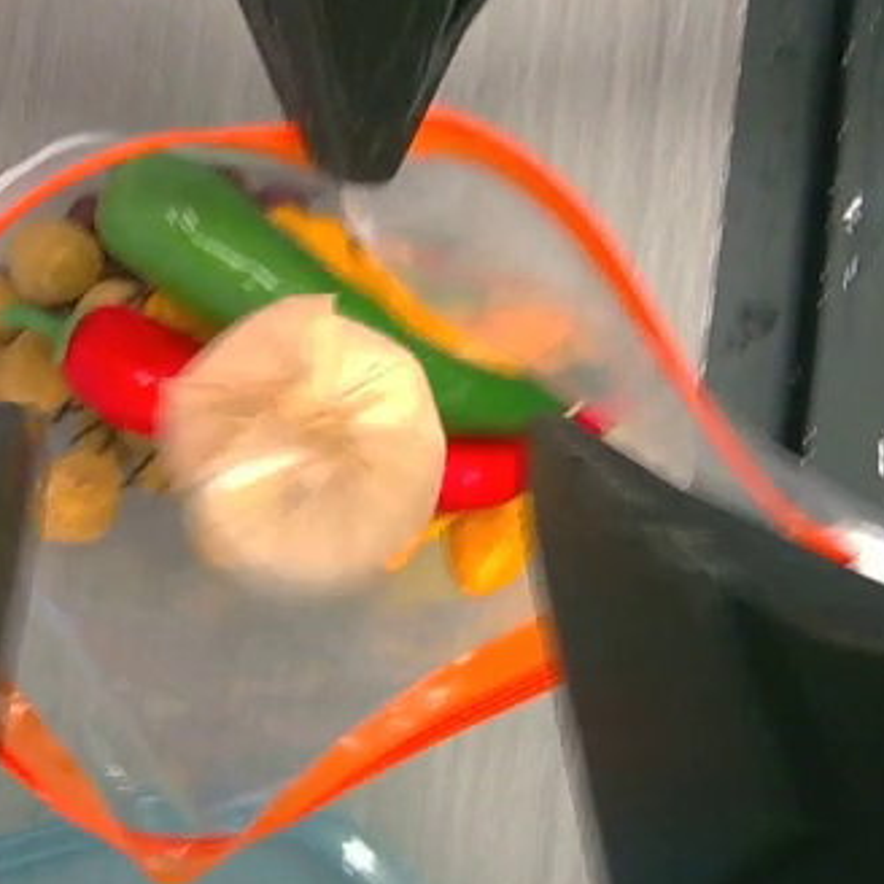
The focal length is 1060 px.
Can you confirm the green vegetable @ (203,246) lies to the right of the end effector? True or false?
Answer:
false
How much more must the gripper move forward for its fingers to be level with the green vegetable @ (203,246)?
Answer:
60 millimeters
